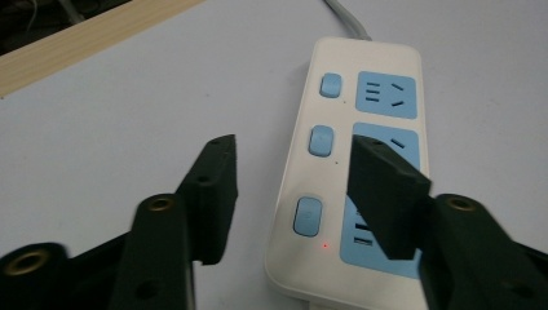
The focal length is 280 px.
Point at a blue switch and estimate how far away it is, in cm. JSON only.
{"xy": [309, 206], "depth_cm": 13.1}
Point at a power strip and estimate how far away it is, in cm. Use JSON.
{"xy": [327, 266], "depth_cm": 11.8}
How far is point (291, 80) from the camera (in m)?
0.218
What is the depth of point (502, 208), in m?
0.159
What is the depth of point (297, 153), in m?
0.149
